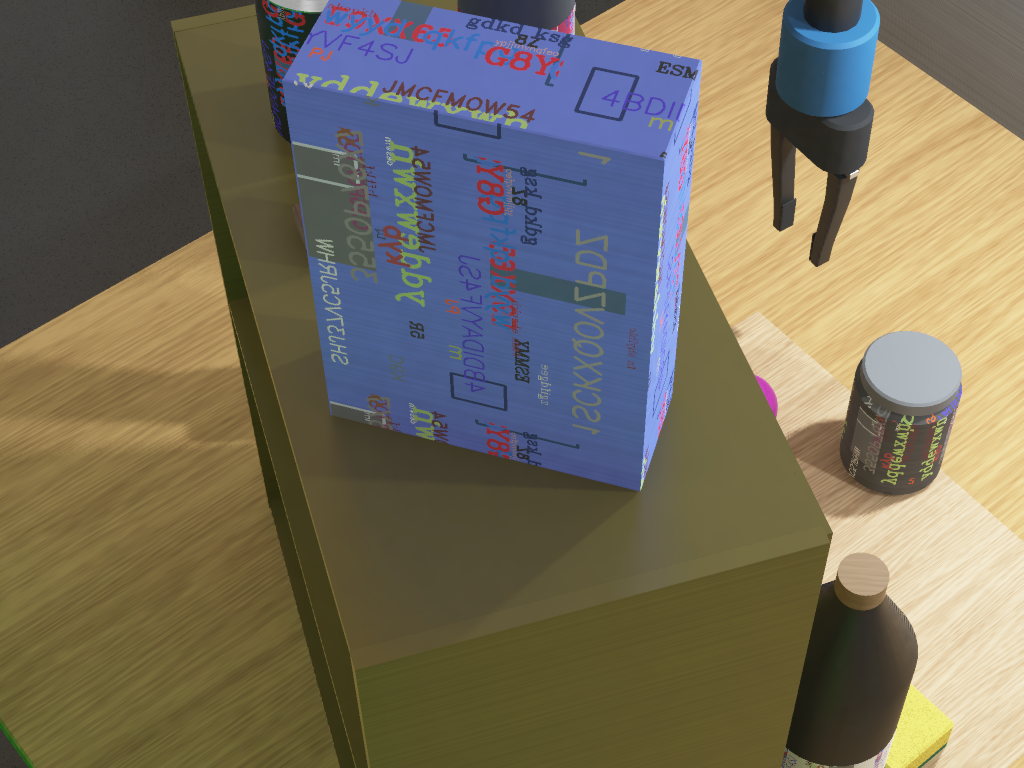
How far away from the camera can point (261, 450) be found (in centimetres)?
141.7

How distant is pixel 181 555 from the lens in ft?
4.758

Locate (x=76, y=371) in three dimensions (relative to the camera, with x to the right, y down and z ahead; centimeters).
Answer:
(-37.4, -1.1, 157.0)

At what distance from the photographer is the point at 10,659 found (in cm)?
139.3

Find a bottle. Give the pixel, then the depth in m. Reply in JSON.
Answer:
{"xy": [852, 672], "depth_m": 1.088}

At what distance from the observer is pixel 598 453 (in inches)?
33.96

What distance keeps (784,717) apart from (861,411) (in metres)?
0.481

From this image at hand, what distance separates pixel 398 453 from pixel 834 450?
0.693 meters

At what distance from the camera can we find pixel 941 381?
1.399 meters

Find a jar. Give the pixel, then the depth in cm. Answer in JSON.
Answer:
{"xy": [901, 412], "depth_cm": 139.4}

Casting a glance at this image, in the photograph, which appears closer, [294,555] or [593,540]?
[593,540]

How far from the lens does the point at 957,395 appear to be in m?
1.412

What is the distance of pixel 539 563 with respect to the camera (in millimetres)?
852

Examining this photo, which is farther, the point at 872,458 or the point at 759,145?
the point at 759,145

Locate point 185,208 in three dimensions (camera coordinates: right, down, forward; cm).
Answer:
(-46.4, -24.9, 259.5)

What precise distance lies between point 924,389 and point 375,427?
0.623m

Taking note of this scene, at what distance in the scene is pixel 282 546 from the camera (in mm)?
1442

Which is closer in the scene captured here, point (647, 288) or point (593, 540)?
point (647, 288)

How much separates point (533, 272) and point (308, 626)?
2.231 feet
